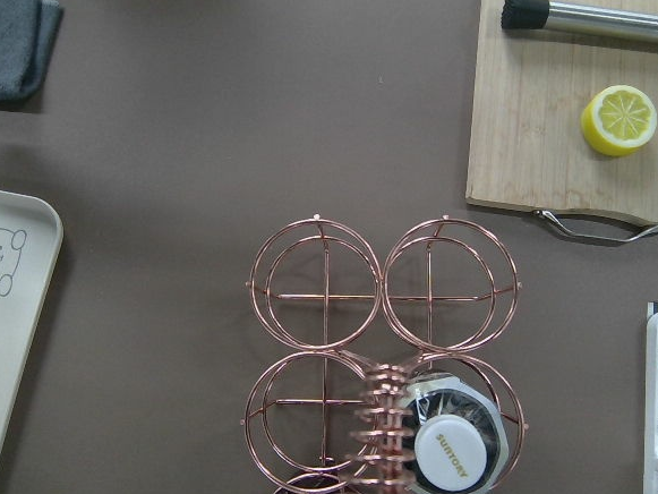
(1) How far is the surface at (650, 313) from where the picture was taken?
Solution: Around 18.3 inches
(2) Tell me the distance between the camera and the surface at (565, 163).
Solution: Around 19.1 inches
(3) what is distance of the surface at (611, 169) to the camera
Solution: Around 19.1 inches
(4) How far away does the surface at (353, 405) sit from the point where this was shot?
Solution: Around 17.4 inches
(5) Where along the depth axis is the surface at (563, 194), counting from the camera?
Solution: Around 18.8 inches
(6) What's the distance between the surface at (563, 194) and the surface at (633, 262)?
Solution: Around 3.5 inches
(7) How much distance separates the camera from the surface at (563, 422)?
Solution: Around 17.5 inches
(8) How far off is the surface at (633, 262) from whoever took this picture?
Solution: Around 18.7 inches
